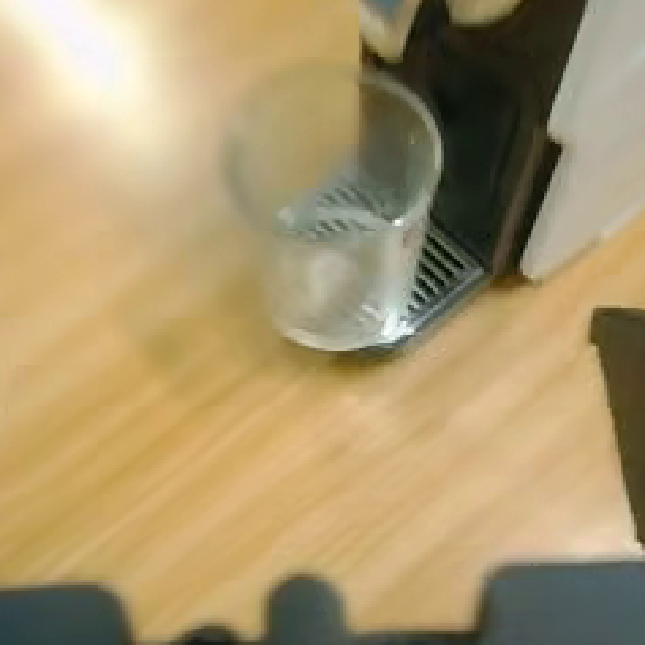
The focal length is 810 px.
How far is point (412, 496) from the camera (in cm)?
33.6
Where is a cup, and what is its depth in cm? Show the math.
Position in the image: (330, 145)
Opposite edges: (290, 340), (353, 67)
Apparent span = √((353 - 290)² + (340 - 67)²) = 280 px
True span ≈ 10.6 cm
Distance = focal length × true span / apparent span = 810 × 10.6 / 280 = 30.7 cm
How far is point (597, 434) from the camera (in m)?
0.343
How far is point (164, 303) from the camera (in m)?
0.375
